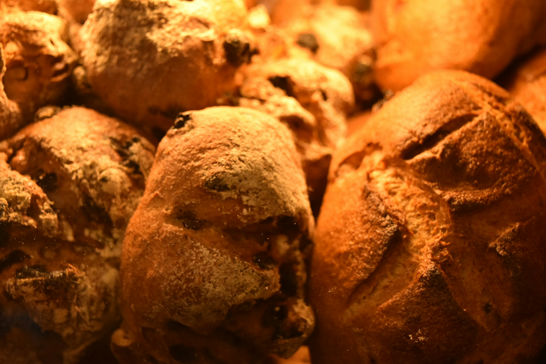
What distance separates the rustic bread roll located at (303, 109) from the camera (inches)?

10.4 in

